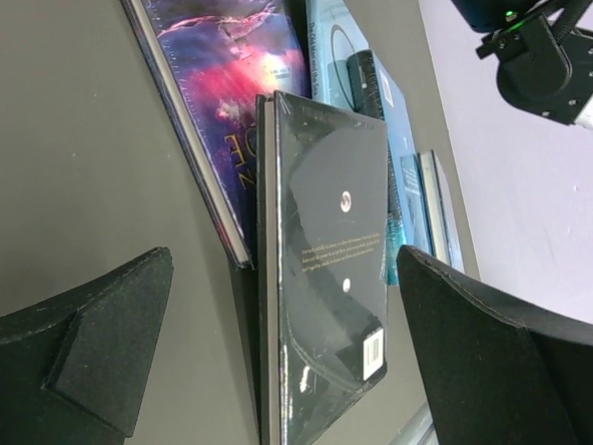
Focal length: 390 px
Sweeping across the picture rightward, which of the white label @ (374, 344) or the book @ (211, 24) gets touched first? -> the book
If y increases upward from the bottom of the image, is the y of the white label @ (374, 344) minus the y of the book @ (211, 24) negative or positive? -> negative
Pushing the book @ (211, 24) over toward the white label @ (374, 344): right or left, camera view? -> right
